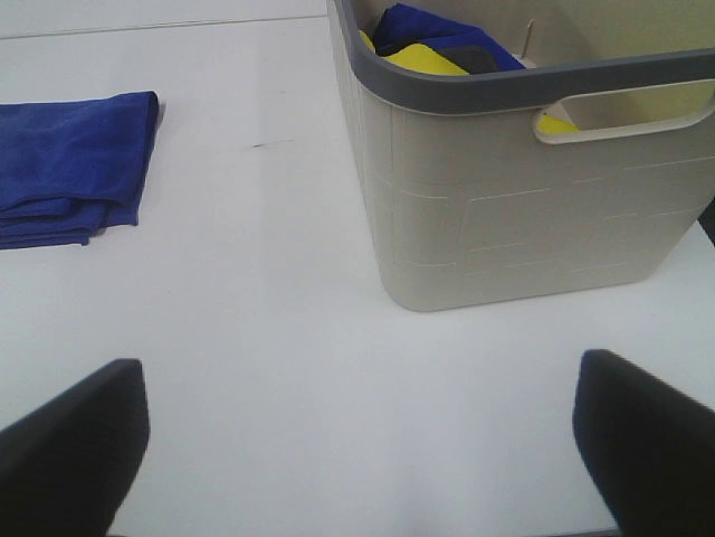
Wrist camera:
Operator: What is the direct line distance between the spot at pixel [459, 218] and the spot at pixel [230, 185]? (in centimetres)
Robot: The distance from the spot at pixel [459, 218] to the spot at pixel [230, 185] is 26.4 cm.
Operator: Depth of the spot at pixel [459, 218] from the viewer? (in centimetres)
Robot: The distance from the camera to the spot at pixel [459, 218] is 31.9 cm.
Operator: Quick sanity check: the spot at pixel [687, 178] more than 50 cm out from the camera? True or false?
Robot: false
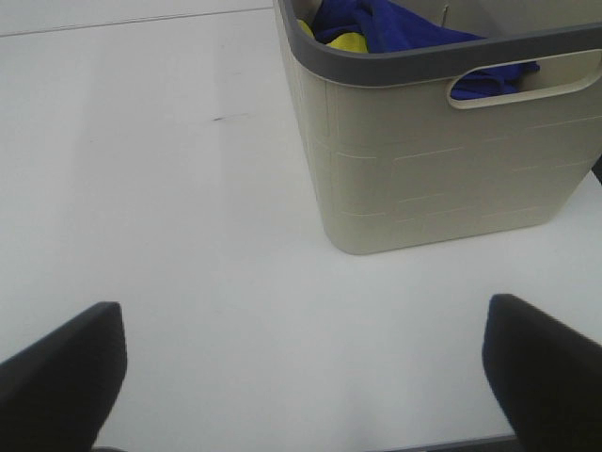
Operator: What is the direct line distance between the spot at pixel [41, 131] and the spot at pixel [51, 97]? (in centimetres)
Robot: The distance from the spot at pixel [41, 131] to the spot at pixel [51, 97] is 6.2 cm.
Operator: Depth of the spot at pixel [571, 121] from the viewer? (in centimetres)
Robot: The distance from the camera to the spot at pixel [571, 121] is 29.7 cm.
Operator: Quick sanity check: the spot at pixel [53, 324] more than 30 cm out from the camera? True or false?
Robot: true
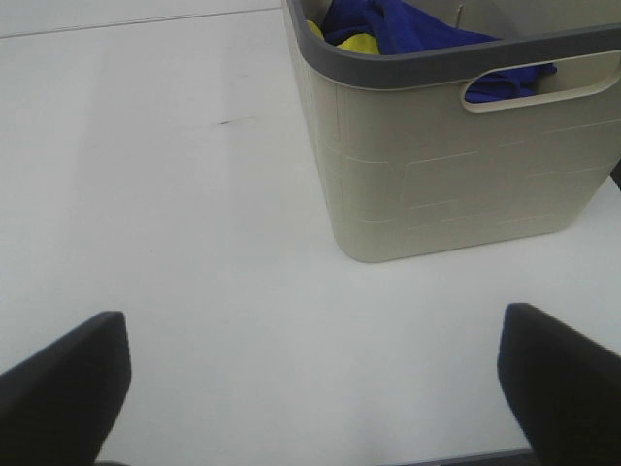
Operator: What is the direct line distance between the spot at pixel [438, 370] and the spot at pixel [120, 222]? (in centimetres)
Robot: The distance from the spot at pixel [438, 370] to the spot at pixel [120, 222] is 31.4 cm.
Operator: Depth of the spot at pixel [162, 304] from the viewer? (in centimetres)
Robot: The distance from the camera to the spot at pixel [162, 304] is 40.8 cm.
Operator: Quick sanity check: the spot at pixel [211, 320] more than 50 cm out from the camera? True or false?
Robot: false
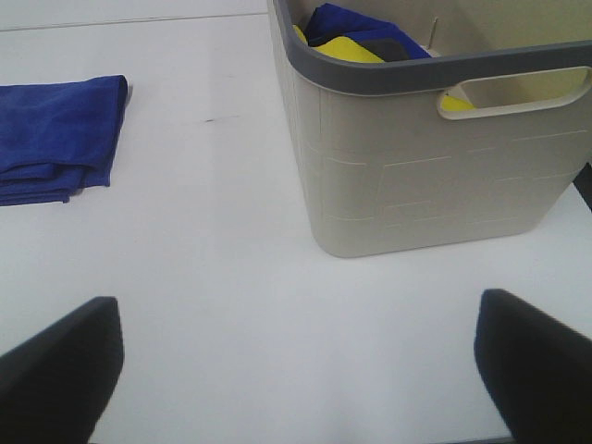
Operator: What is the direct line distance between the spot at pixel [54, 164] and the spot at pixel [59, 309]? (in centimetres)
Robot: The distance from the spot at pixel [54, 164] to the spot at pixel [59, 309] is 15.7 cm.
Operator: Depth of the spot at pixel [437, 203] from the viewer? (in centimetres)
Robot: The distance from the camera to the spot at pixel [437, 203] is 35.7 cm.
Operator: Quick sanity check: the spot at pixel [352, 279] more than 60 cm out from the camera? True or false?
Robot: false
